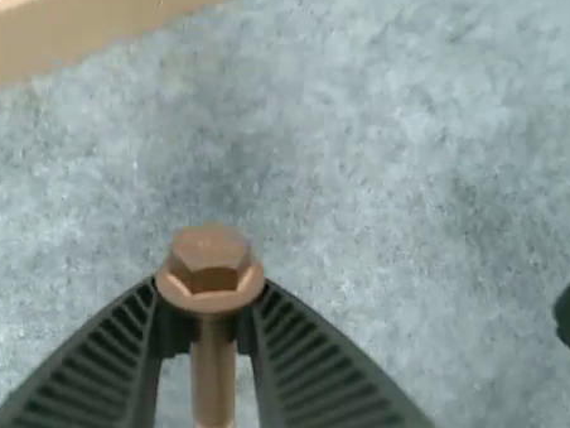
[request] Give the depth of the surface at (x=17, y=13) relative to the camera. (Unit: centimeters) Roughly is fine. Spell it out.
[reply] Twenty-two centimetres.
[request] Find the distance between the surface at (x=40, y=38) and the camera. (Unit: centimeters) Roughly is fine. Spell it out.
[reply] Twenty-five centimetres.
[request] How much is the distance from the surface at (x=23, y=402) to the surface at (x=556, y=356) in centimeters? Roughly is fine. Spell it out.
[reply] Thirty-three centimetres.
